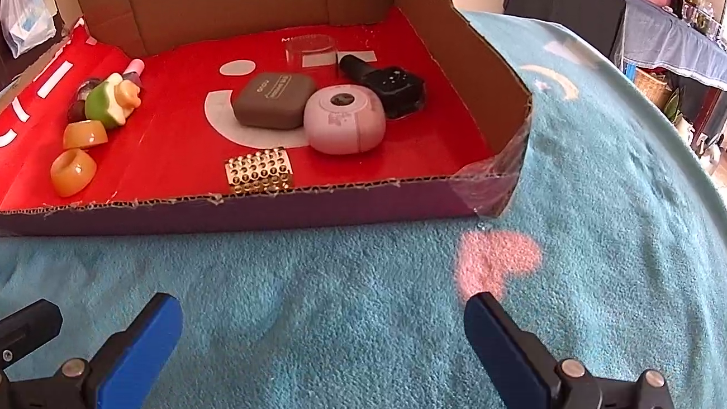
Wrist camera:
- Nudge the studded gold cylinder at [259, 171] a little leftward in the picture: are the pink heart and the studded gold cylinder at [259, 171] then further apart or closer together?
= further apart
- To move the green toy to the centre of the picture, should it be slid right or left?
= right
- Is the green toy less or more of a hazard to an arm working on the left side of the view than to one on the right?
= more
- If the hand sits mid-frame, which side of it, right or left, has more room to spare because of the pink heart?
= left
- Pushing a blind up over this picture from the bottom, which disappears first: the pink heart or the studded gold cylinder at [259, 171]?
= the pink heart
